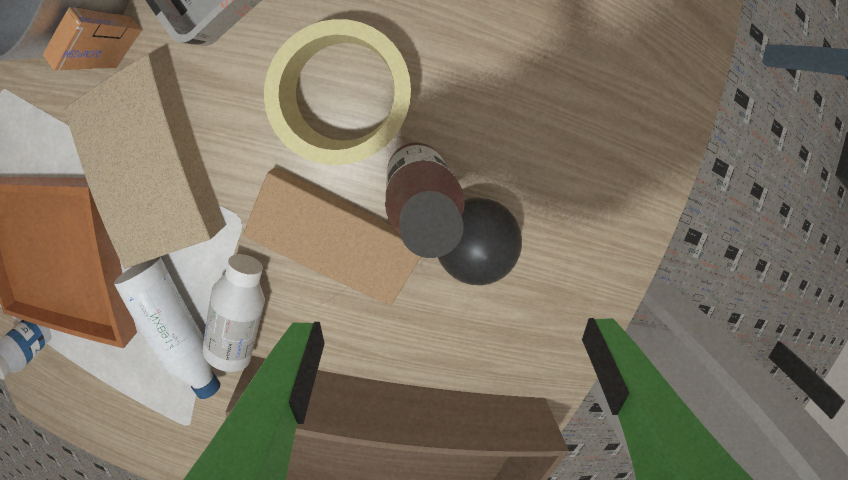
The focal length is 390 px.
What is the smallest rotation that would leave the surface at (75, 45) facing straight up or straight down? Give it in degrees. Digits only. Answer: 90
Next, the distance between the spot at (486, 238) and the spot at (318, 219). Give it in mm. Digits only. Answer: 128
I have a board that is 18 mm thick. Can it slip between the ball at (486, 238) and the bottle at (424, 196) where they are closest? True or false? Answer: False.
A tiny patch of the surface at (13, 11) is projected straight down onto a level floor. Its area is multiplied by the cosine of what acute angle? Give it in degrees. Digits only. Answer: 88
